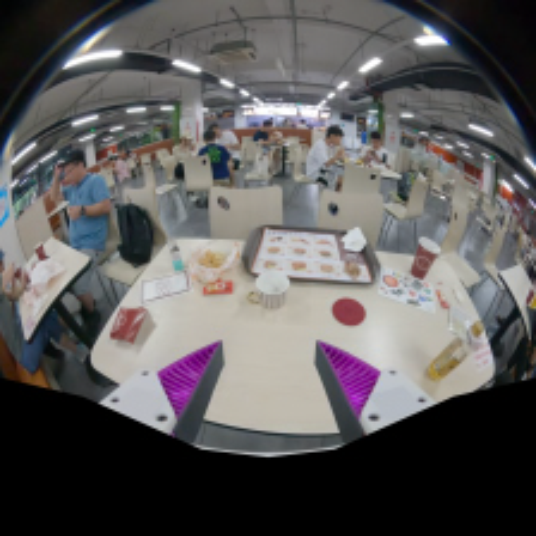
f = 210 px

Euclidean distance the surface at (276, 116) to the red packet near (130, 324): 802.4 cm.
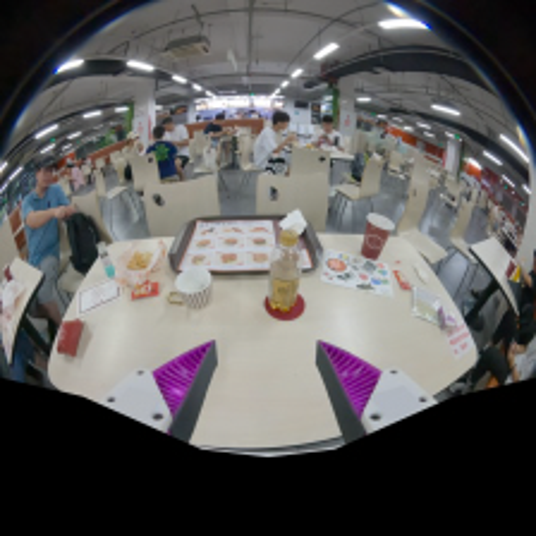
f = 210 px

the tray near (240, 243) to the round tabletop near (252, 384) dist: 41.2 cm.
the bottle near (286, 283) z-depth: 39.3 cm.
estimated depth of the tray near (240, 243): 62.2 cm.
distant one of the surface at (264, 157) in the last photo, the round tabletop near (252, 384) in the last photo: The surface at (264, 157) in the last photo.
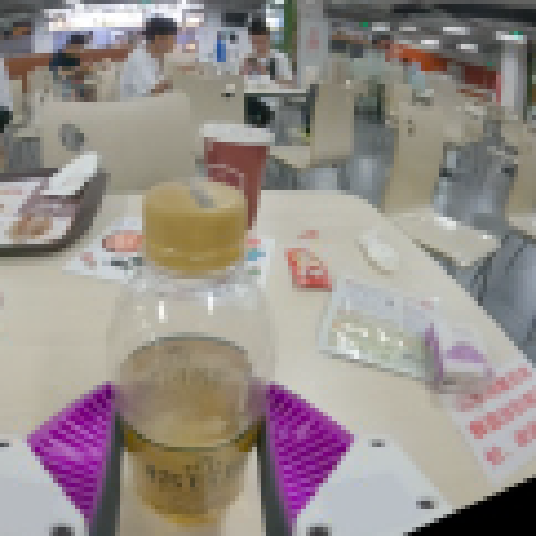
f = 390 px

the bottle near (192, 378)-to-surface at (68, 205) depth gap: 40.2 cm.
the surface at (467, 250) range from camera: 127.6 cm.
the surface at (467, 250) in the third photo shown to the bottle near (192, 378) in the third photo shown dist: 140.4 cm.
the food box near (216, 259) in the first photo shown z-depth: 60.6 cm.
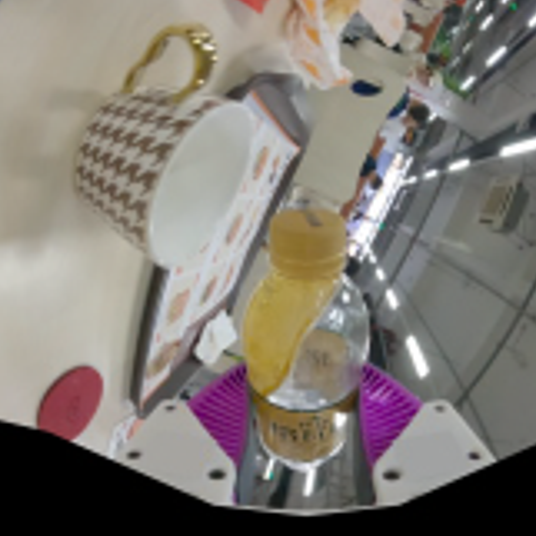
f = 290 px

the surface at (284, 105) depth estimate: 25.7 cm.
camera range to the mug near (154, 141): 8.7 cm.
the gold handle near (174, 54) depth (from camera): 11.7 cm.
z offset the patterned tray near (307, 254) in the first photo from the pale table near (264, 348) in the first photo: 24.9 cm.
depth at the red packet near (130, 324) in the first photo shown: 40.1 cm.
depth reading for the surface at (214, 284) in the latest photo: 39.1 cm.
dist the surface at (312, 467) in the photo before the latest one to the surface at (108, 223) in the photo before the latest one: 46.2 cm.
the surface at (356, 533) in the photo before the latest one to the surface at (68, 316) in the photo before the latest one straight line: 32.0 cm.
